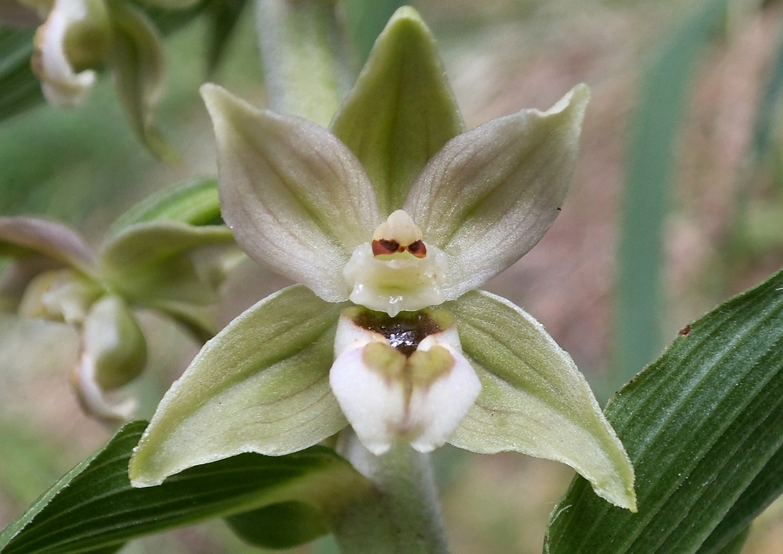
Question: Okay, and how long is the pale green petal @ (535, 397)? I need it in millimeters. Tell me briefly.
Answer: Lengthwise, the pale green petal @ (535, 397) comes in at around 11 mm.

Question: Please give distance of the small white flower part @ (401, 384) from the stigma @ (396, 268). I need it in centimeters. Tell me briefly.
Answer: The distance from the small white flower part @ (401, 384) to the stigma @ (396, 268) is 0.5 cm.

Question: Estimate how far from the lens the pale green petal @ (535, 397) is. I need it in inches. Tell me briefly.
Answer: The camera sees the pale green petal @ (535, 397) at a depth of 1.9 in.

